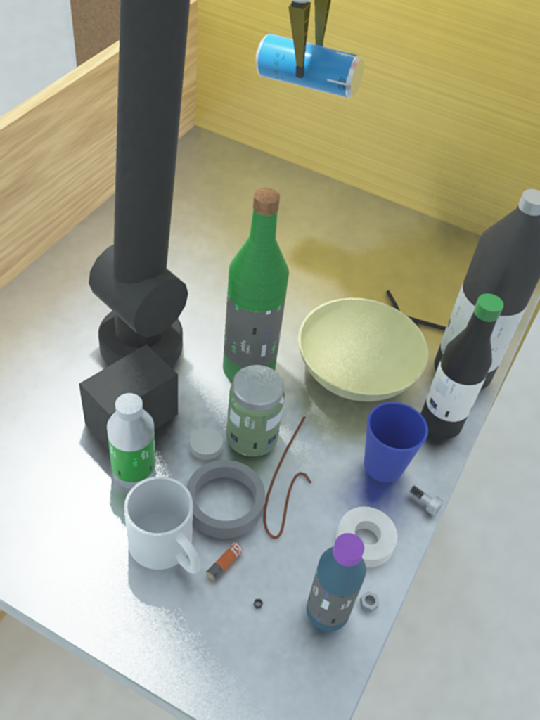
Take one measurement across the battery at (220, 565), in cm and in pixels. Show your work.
Actual size ≈ 5.3 cm
Opposite edges: (209, 577), (240, 545)
Apparent size = √((240 − 209)² + (577 − 545)²) = 45 px
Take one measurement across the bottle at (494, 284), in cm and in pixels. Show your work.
Actual size ≈ 8.5 cm
Opposite edges: (466, 274), (530, 297)
Apparent size = √((530 − 466)² + (297 − 274)²) = 68 px
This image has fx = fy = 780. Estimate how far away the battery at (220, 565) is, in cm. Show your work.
Distance from the camera = focal length × actual size ÷ apparent size = 780 × 5.3 ÷ 45 = 91.9 cm
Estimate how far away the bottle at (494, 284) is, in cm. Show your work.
Distance from the camera = focal length × actual size ÷ apparent size = 780 × 8.5 ÷ 68 = 97.5 cm
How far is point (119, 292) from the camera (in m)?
1.000
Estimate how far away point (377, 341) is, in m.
1.158
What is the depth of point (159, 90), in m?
0.815
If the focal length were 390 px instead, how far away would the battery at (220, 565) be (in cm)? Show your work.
Distance from the camera = focal length × actual size ÷ apparent size = 390 × 5.3 ÷ 45 = 45.9 cm
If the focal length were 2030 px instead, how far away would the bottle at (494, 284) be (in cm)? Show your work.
Distance from the camera = focal length × actual size ÷ apparent size = 2030 × 8.5 ÷ 68 = 253.8 cm
